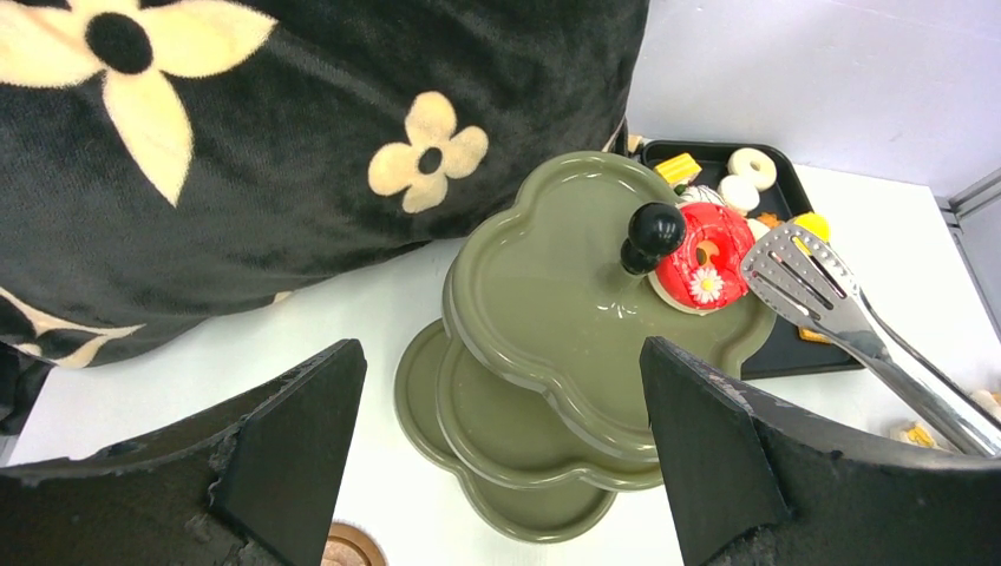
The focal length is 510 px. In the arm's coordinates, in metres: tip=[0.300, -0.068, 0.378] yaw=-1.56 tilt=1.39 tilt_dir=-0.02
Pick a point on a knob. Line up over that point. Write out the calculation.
Knob: pixel (655, 238)
Where the gripper would land: (430, 498)
Offset right in the image ≈ 0.088 m
Offset up in the image ≈ 0.087 m
Image right, in the arm's axes = (cos(yaw), sin(yaw)) = (cos(-1.56), sin(-1.56)) = (0.011, -1.000)
Image up, in the arm's axes = (-sin(yaw), cos(yaw)) = (1.000, 0.011)
Move = offset right × image right + offset up × image up = 0.088 × (0.011, -1.000) + 0.087 × (1.000, 0.011) = (0.088, -0.087) m
Target = tip + move = (0.300, -0.068) + (0.088, -0.087) = (0.388, -0.155) m
Distance to move = √(0.088² + (-0.087)²) = 0.124 m
Already lined up (within 0.02 m)? 0.124 ≥ 0.02, so no
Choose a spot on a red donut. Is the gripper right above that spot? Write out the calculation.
Red donut: pixel (697, 280)
Where the gripper would land: (430, 498)
Offset right in the image ≈ 0.131 m
Offset up in the image ≈ 0.089 m
Image right, in the arm's axes = (cos(yaw), sin(yaw)) = (cos(-1.56), sin(-1.56)) = (0.011, -1.000)
Image up, in the arm's axes = (-sin(yaw), cos(yaw)) = (1.000, 0.011)
Move = offset right × image right + offset up × image up = 0.131 × (0.011, -1.000) + 0.089 × (1.000, 0.011) = (0.090, -0.130) m
Target = tip + move = (0.300, -0.068) + (0.090, -0.130) = (0.390, -0.198) m
Distance to move = √(0.090² + (-0.130)²) = 0.158 m
Lined up (within 0.02 m)? 0.158 ≥ 0.02, so no
